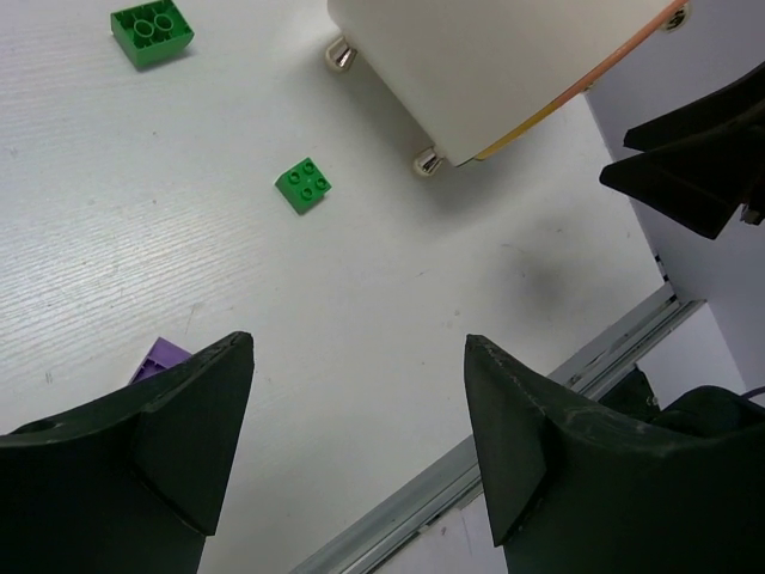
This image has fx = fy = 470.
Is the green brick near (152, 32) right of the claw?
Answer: No
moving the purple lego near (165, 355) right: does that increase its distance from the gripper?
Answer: No
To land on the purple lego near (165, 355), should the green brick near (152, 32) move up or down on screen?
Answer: Down
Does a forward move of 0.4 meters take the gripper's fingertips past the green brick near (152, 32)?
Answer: Yes
